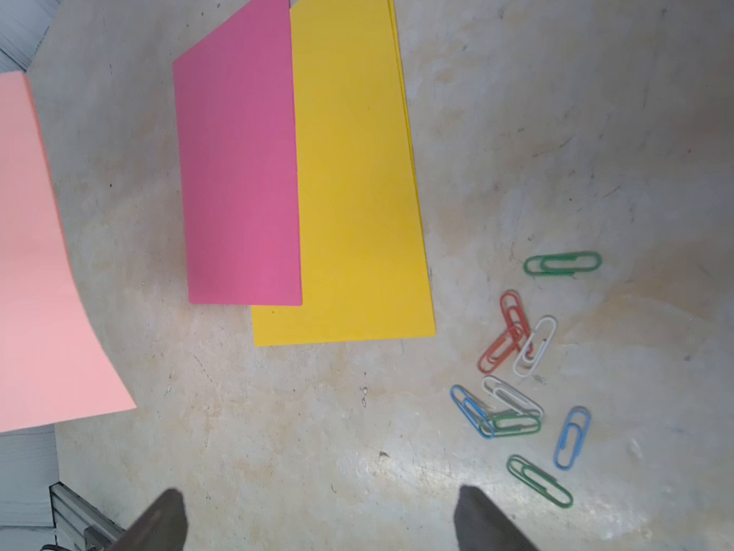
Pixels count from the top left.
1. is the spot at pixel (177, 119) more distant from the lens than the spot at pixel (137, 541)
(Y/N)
Y
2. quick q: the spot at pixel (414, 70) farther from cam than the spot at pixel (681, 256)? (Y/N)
Y
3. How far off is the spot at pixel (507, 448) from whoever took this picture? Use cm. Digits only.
18.1
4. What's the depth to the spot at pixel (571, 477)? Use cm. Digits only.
16.7
